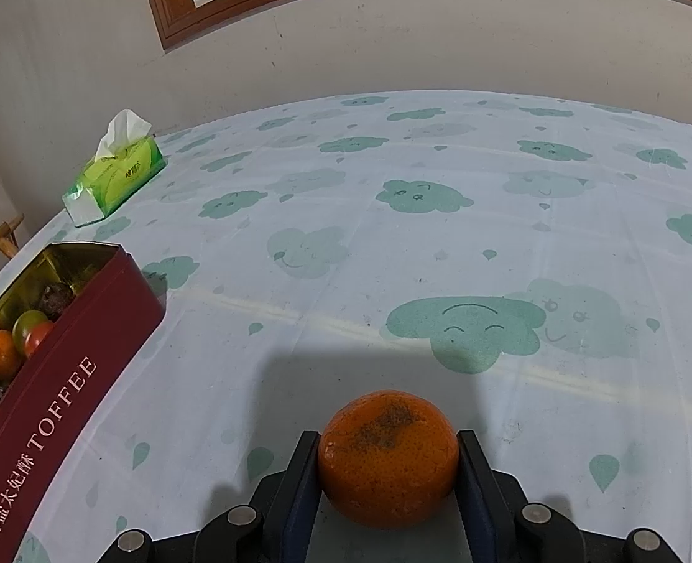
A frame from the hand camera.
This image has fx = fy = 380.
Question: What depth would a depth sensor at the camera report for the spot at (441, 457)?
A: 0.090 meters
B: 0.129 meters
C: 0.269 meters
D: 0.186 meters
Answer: A

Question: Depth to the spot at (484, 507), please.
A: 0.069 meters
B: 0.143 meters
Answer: A

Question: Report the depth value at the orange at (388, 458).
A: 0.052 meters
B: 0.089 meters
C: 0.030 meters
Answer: B

